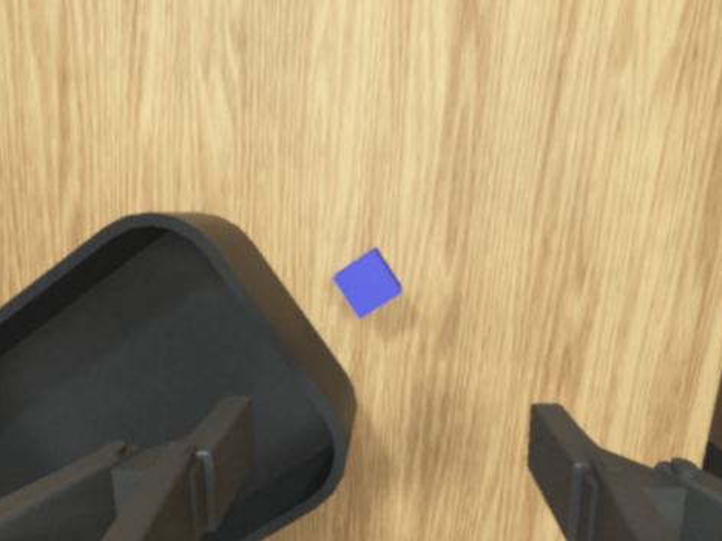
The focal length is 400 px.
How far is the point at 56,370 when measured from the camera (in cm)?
19.4

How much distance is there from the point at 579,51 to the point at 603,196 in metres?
0.058

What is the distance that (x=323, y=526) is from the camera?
7.76 inches

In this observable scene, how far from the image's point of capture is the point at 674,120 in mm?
159

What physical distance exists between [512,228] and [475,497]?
126 millimetres

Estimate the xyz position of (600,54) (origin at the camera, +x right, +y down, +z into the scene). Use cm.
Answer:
(9.5, -8.5, 15.8)

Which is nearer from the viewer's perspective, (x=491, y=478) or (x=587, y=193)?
(x=587, y=193)

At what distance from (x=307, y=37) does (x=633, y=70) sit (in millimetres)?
131

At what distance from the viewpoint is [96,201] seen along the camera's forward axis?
0.184 metres

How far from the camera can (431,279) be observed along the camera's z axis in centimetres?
17.6

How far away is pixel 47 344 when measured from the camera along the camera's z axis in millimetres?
193

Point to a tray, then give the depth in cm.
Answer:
(161, 370), 19.0 cm

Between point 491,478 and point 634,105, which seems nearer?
point 634,105

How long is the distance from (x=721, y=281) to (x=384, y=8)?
179mm

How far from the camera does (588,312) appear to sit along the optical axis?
6.79 inches

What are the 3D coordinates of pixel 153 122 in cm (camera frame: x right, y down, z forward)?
(-9.0, -6.4, 17.7)

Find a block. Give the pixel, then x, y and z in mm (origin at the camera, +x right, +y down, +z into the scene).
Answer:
(367, 282), at (3, 5, 159)

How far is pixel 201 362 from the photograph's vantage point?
0.615 feet
